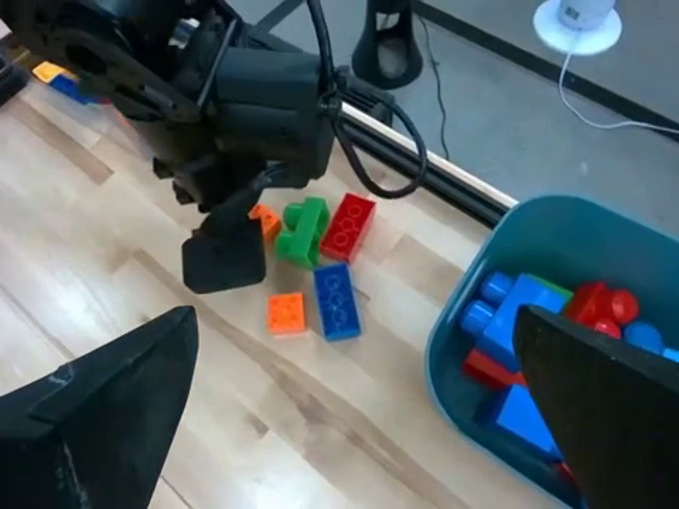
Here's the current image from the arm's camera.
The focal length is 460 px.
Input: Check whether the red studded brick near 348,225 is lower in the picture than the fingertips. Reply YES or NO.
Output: NO
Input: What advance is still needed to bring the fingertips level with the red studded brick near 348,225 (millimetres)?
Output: 329 millimetres
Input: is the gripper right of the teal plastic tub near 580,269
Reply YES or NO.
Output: NO
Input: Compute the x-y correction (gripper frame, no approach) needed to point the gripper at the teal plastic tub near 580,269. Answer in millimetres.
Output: right 196 millimetres, down 88 millimetres
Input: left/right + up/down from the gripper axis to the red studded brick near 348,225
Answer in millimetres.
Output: right 13 millimetres, down 78 millimetres
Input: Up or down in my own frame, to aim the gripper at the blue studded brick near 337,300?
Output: down
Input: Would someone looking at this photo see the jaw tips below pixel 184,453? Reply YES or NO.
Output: NO
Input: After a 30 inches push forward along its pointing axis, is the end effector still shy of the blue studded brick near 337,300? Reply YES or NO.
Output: NO
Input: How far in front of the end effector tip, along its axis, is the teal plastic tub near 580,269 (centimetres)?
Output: 24 centimetres
